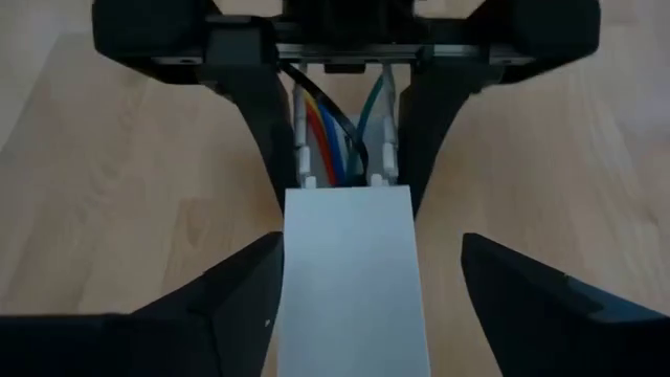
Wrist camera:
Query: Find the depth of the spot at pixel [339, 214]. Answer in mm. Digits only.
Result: 140
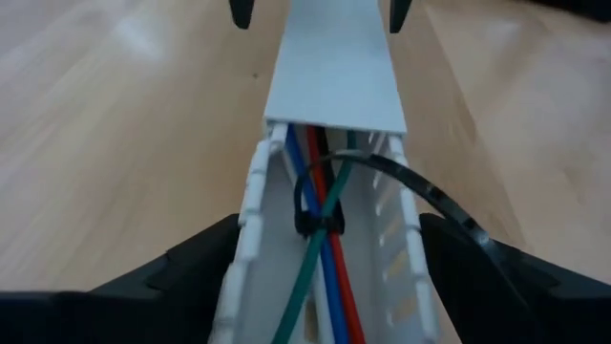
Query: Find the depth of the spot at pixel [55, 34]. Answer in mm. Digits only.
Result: 209
